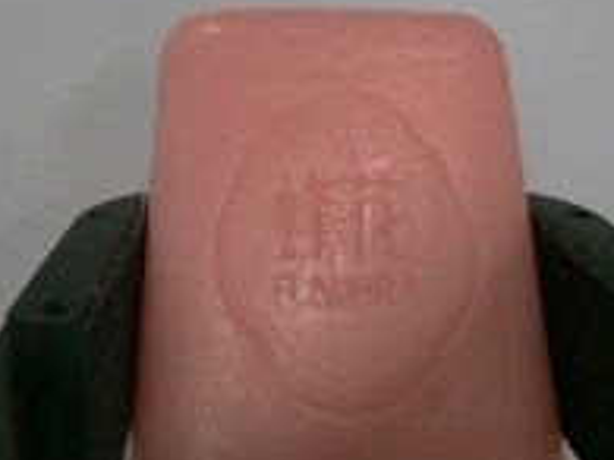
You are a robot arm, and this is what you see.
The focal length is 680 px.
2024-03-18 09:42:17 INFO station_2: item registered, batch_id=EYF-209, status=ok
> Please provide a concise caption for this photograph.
A pink bar with rounded corners and an embossed emblem is positioned between two dark gripper jaws.
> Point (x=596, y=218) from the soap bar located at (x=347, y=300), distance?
About 1.4 inches, straight-line.
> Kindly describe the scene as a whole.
A pink bar of soap with rounded upper corners occupies the centre of the view, bearing Chinese characters and Latin lettering inside a curved, embossed outline. A dark gripper jaw is visible on either side of it. The background is a plain, pale grey surface.
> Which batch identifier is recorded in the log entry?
EYF-209
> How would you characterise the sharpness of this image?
Somewhat soft and slightly blurry.
